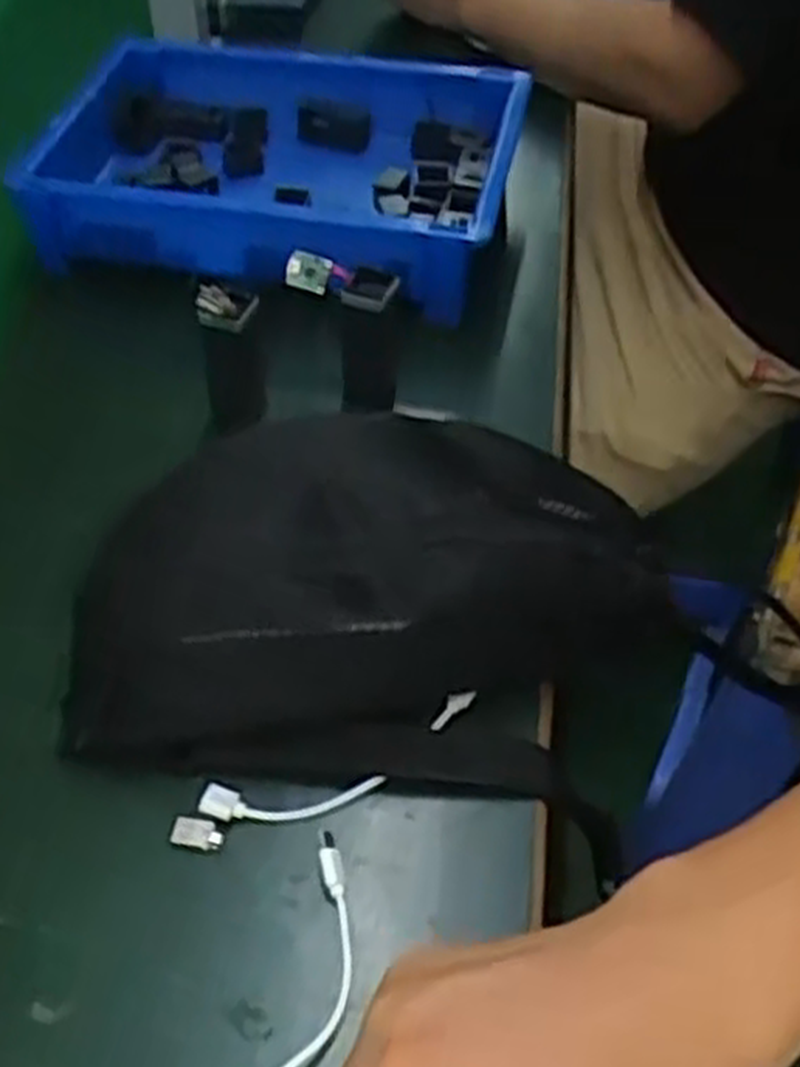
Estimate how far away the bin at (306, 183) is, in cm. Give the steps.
Endpoints: (15, 162), (496, 229)
Real span ≈ 32.6 cm
Apparent span = sqrt((496 - 15)^2 + (229 - 162)^2) = 486 px
Focal length ≈ 1120 px
Depth = focal length * real span / apparent span = 1120 * 32.6 / 486 = 75.1 cm
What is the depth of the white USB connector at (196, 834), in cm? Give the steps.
Endpoints: (172, 828), (223, 839)
Real span ≈ 2.2 cm
Apparent span = sqrt((223 - 172)^2 + (839 - 828)^2) = 52 px
Depth = focal length * real span / apparent span = 1120 * 2.2 / 52 = 47.4 cm
